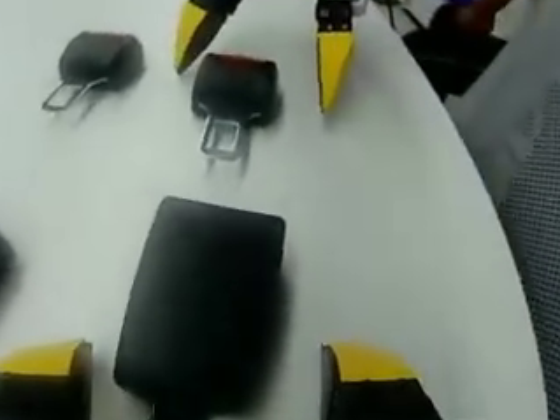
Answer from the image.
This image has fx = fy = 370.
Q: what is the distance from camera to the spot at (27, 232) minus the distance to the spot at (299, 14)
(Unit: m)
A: -0.210 meters
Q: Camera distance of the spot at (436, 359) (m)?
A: 0.144 meters
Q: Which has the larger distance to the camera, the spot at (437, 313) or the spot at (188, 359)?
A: the spot at (437, 313)
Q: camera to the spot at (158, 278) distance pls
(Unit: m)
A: 0.115 meters
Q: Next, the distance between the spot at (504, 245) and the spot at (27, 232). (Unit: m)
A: 0.257 meters
